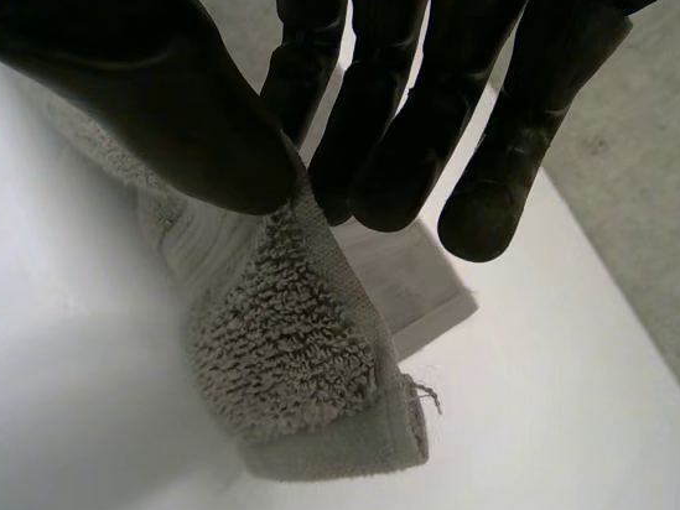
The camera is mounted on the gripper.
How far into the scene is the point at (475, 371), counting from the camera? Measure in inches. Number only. 15.0
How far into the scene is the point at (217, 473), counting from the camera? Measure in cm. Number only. 22.8
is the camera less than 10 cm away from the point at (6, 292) no
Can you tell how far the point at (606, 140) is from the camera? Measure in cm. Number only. 64.3
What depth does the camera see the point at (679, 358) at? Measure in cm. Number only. 62.9
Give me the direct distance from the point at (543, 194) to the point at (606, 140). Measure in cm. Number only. 10.4
